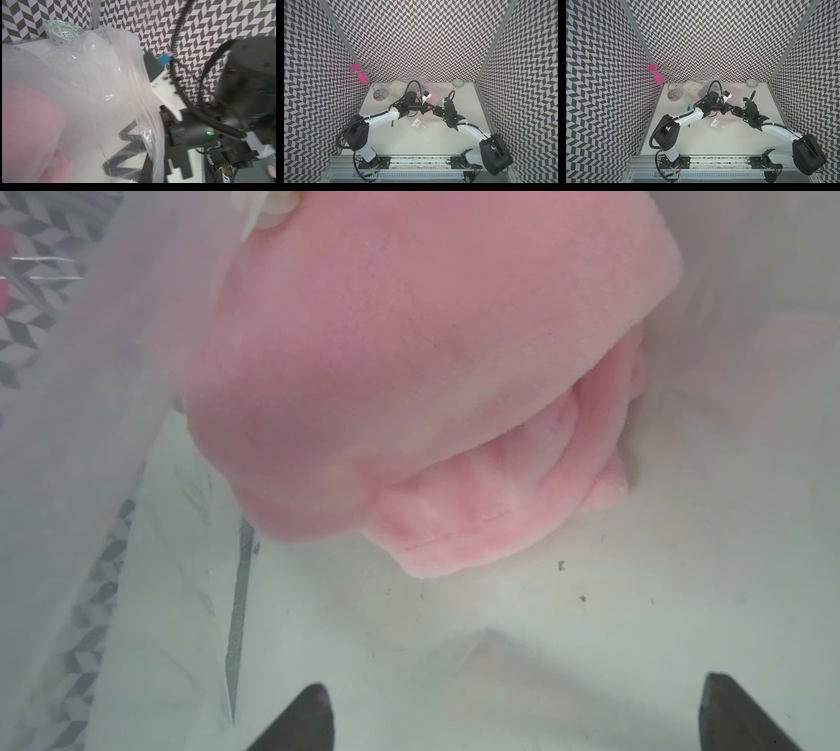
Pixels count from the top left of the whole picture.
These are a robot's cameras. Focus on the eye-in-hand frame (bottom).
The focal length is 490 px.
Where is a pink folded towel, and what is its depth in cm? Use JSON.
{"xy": [430, 279], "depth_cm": 15.2}
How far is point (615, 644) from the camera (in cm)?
19.7
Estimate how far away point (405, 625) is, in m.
0.27
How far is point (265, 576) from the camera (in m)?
0.36
